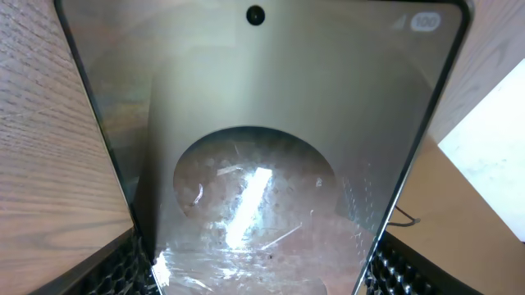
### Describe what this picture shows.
A shiny grey panel with rounded top corners, a dark edge and a small black dot fills the middle of the view, with black textured parts at the bottom on both sides and a wood-grain surface behind.

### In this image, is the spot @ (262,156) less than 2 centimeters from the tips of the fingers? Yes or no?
No

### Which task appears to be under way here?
It isn't clear from this photo

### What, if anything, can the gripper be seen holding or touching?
Can't tell for sure

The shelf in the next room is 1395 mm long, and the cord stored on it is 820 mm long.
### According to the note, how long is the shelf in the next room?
1395 mm

